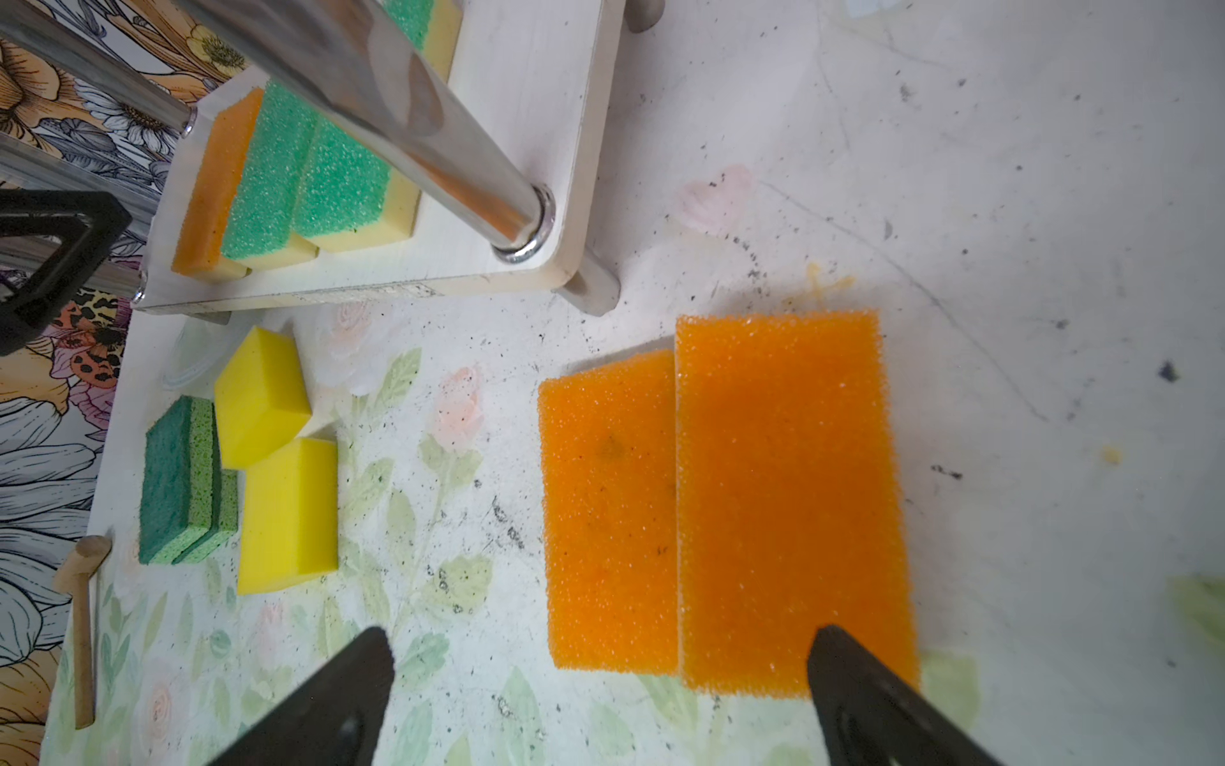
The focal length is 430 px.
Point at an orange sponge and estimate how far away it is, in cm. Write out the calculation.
Position in the image: (788, 517)
Edge pixels: (677, 508), (897, 502)
Size in the image = sqrt((897 - 677)^2 + (508 - 502)^2) = 220 px
Physical size ≈ 6.7 cm
Depth = focal length * physical size / size in the image = 430 * 6.7 / 220 = 13.1 cm
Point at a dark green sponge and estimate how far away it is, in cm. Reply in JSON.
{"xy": [180, 453], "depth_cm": 34.8}
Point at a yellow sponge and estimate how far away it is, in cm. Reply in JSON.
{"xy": [287, 551], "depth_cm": 27.5}
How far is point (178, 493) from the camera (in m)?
0.337
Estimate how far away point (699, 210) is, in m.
0.205
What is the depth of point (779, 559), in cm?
13.5
